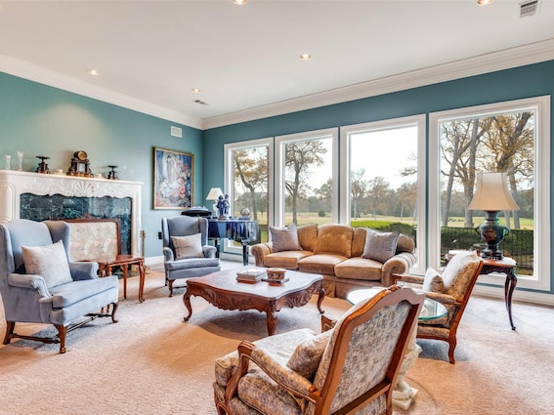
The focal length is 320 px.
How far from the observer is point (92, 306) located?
2.85 m

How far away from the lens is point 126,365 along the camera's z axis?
7.81 feet

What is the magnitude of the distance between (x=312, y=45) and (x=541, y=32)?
2680mm

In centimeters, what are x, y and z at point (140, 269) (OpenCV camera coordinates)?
(-172, 77, 390)

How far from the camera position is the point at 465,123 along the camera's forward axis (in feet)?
15.8

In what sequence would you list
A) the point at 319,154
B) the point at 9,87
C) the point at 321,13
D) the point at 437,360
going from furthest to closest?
1. the point at 319,154
2. the point at 9,87
3. the point at 321,13
4. the point at 437,360

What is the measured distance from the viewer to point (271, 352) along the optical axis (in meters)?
1.65

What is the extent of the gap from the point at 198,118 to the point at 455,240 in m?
5.86

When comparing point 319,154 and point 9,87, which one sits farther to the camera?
point 319,154

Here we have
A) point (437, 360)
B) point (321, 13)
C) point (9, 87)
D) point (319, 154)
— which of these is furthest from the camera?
point (319, 154)

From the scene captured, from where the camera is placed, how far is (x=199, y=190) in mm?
7584

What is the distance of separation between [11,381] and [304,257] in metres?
3.49

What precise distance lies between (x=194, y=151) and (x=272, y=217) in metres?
2.56

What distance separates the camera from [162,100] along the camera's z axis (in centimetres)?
616

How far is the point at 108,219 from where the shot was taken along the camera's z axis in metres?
5.51

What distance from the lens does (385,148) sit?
5490 millimetres

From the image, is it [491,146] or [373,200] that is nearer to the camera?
[491,146]

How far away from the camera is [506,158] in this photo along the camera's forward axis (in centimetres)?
458

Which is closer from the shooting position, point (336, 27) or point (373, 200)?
point (336, 27)

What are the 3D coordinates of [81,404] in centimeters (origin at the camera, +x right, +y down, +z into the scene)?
(-120, 122, 190)

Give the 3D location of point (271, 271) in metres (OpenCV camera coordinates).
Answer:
(-0.06, 0.67, 3.31)

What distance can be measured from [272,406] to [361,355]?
17.7 inches

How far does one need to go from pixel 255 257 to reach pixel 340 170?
2207 mm
